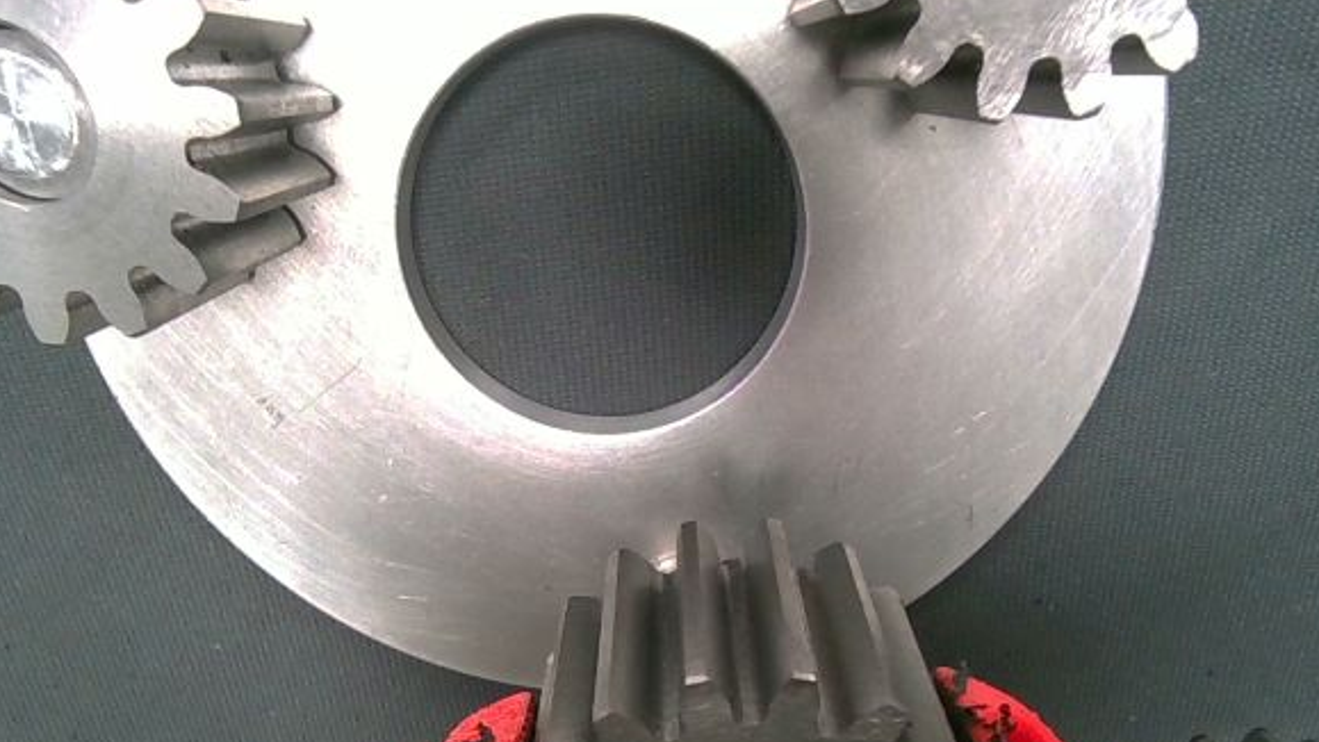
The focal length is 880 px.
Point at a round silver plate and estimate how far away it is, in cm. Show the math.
Location: (930, 365)
Edge pixels: (316, 200), (1053, 461)
Size in pixels = sqrt((1053 - 316)**2 + (461 - 200)**2) = 782 px
Physical size ~ 10.2 cm
Distance = focal length * physical size / size in pixels = 880 * 10.2 / 782 = 11.5 cm
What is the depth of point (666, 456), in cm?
12.0
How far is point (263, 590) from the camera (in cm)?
13.7
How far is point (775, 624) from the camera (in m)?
0.079
